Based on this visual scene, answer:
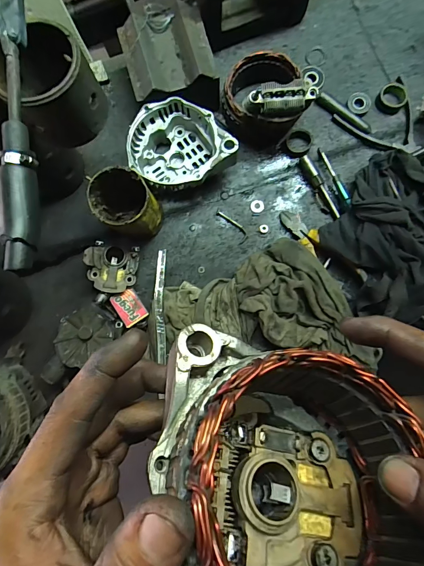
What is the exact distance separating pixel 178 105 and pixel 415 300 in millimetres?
418

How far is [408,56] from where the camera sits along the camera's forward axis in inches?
21.29

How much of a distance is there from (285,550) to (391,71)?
653mm

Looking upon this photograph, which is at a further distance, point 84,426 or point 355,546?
point 355,546

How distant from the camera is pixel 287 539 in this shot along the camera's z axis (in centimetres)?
17.7

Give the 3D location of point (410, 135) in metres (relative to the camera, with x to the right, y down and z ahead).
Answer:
(0.304, -0.225, 0.508)

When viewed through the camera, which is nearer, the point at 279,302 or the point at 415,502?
the point at 415,502

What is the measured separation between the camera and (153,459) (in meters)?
0.151

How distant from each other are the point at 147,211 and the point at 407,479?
0.370 metres

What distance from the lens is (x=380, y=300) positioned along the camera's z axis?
43.0cm

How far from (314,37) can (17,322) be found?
64.8 cm

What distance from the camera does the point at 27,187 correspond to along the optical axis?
0.927ft

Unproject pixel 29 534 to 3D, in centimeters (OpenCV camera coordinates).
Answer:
(-7.3, 10.0, 13.6)

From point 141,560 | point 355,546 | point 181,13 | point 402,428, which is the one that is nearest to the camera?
point 141,560

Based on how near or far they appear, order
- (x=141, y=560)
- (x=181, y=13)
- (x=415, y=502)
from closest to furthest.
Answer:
(x=141, y=560)
(x=415, y=502)
(x=181, y=13)

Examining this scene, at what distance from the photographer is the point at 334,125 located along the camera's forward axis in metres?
0.518

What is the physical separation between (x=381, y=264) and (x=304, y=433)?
0.304m

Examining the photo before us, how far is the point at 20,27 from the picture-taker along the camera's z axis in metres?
0.290

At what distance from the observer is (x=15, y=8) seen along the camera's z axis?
11.28 inches

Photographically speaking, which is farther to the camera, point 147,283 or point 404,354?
point 147,283

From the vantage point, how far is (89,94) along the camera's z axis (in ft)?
1.083

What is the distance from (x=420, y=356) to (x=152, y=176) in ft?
1.475

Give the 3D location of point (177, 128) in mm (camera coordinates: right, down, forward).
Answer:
(-54, -242, 516)
